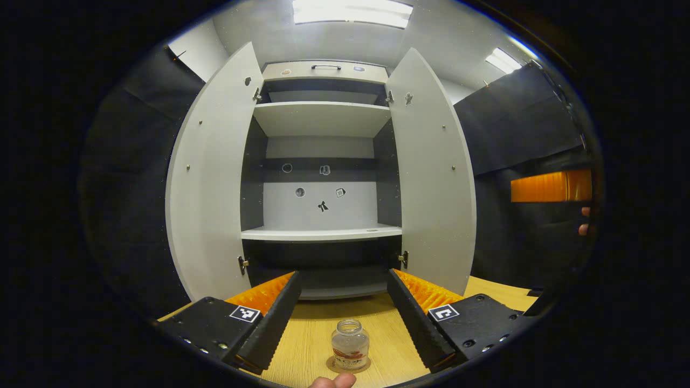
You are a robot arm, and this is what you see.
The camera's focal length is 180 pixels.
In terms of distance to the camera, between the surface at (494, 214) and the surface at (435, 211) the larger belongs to the surface at (494, 214).
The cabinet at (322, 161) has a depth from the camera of 702mm.
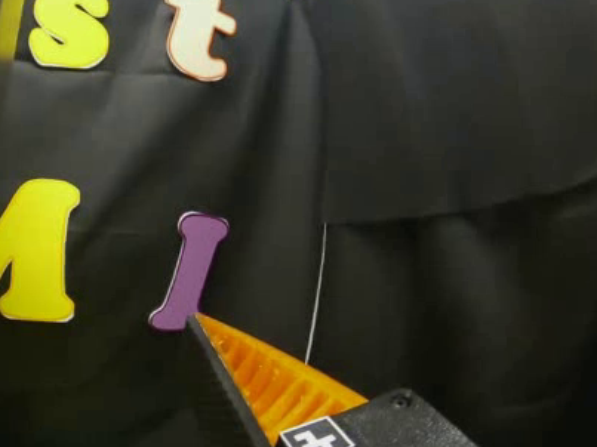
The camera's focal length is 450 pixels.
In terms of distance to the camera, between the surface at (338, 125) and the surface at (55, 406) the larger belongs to the surface at (338, 125).
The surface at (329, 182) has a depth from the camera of 1202mm.
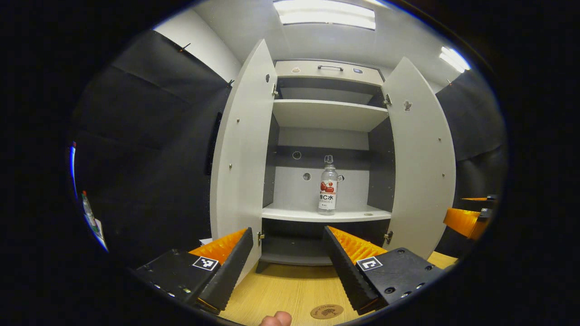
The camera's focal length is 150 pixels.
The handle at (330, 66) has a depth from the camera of 488mm.
